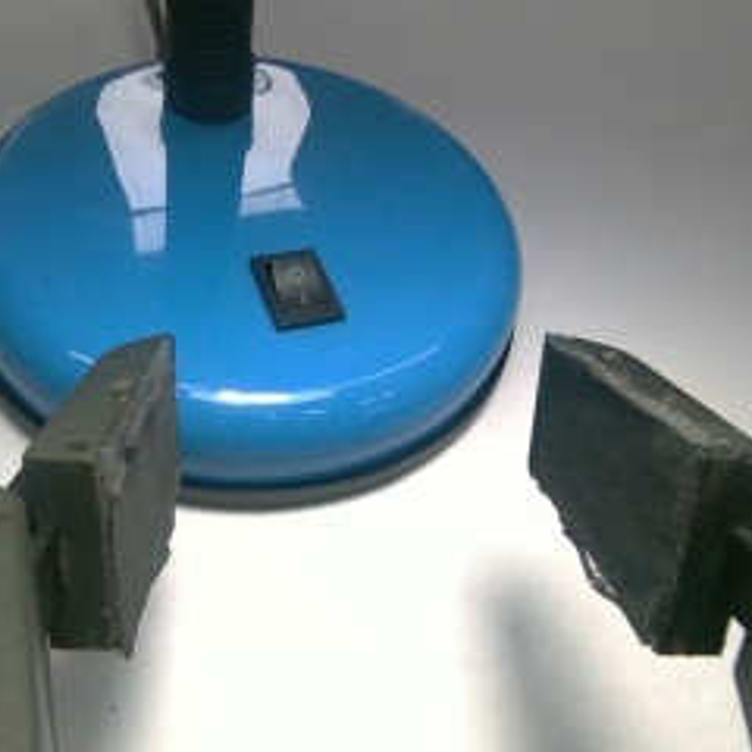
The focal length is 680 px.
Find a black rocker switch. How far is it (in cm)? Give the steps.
Pixel: (299, 296)
Edge pixels: (268, 301), (326, 276)
Size in pixels = sqrt((326 - 268)^2 + (301 - 276)^2) = 63 px
Real size: about 1.4 cm
Distance = focal length * real size / size in pixels = 680 * 1.4 / 63 = 15.1 cm
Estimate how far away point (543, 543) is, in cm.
14.5
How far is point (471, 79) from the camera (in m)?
0.257
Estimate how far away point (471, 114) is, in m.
0.242
